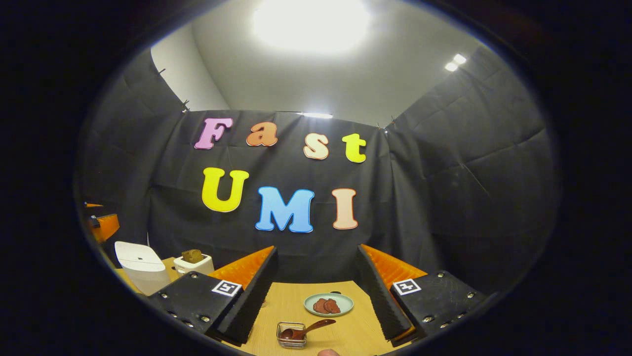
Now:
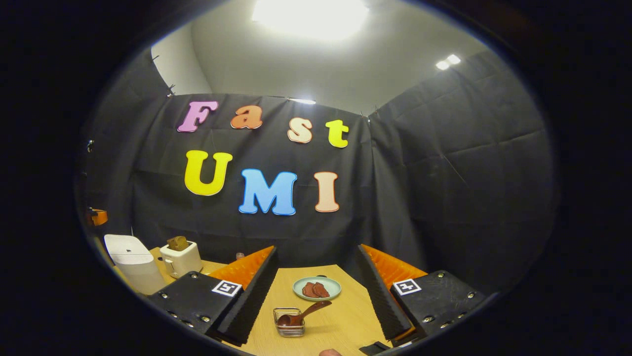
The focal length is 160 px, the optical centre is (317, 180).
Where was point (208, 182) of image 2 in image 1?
[225, 199]
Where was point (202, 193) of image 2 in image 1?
[219, 209]
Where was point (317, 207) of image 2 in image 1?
[335, 225]
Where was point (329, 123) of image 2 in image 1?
[345, 138]
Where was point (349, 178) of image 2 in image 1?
[368, 194]
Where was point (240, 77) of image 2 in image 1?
[255, 93]
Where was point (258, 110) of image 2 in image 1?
[273, 127]
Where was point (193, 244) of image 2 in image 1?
[208, 257]
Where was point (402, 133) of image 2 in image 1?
[420, 144]
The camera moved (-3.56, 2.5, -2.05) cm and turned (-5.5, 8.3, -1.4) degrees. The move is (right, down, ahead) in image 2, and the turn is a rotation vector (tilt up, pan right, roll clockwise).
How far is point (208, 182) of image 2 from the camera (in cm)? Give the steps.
In image 1: (225, 199)
Lens distortion: too large to triangulate
Depth ≈ 85.9 cm
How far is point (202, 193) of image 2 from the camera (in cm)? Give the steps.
In image 1: (219, 209)
Lens distortion: too large to triangulate
Depth ≈ 83.1 cm
